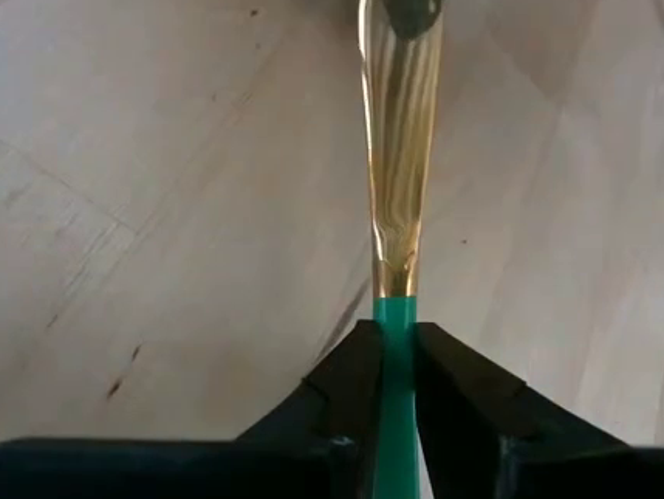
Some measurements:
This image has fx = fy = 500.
(1) The knife at (400, 161) or point (604, 103), which one's closer?
Solution: knife at (400, 161)
(2) Point (519, 203) or point (349, 313), which one's closer?
Solution: point (349, 313)
(3) Point (581, 422) or point (489, 67), which one's closer?
Solution: point (581, 422)
